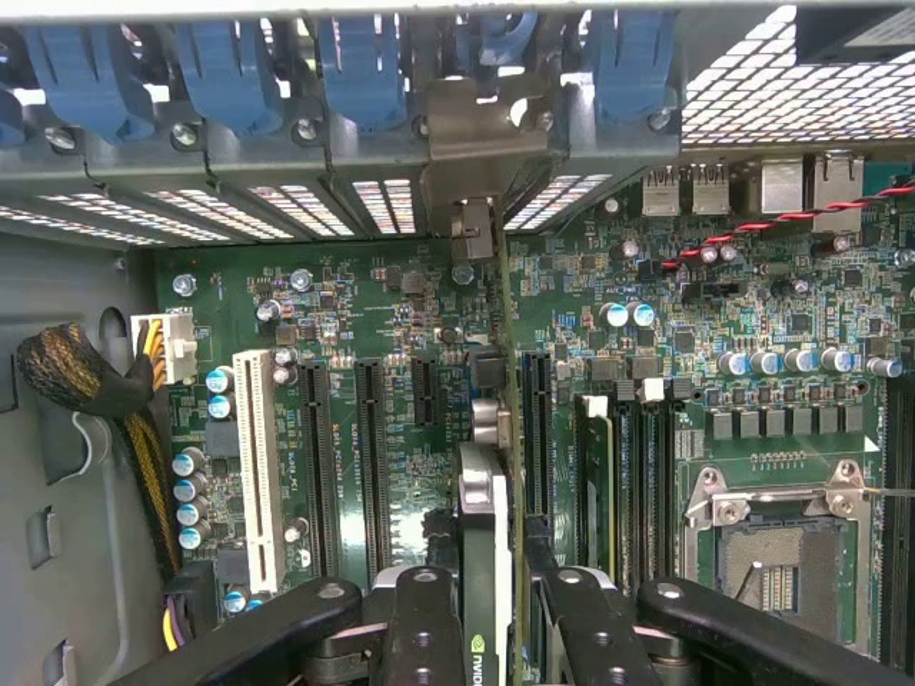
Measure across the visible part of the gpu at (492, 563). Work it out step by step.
Physical size ≈ 1.1 cm
Edges: (462, 564), (510, 563)
Apparent size = sqrt((510 - 462)^2 + (564 - 563)^2) = 48 px
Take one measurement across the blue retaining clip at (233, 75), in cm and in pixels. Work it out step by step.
Physical size ≈ 1.2 cm
Edges: (187, 88), (268, 67)
Apparent size = sqrt((268 - 187)^2 + (88 - 67)^2) = 84 px
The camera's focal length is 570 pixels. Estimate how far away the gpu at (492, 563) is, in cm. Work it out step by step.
Depth = focal length * physical size / apparent size = 570 * 1.1 / 48 = 13.1 cm
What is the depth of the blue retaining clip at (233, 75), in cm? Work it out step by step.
Depth = focal length * physical size / apparent size = 570 * 1.2 / 84 = 8.1 cm
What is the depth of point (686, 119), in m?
0.146
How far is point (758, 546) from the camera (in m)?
0.218
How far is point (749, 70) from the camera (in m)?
0.115
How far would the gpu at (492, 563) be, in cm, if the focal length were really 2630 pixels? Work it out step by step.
Depth = focal length * physical size / apparent size = 2630 * 1.1 / 48 = 60.3 cm
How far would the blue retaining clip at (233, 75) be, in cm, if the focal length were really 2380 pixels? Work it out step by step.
Depth = focal length * physical size / apparent size = 2380 * 1.2 / 84 = 34.0 cm
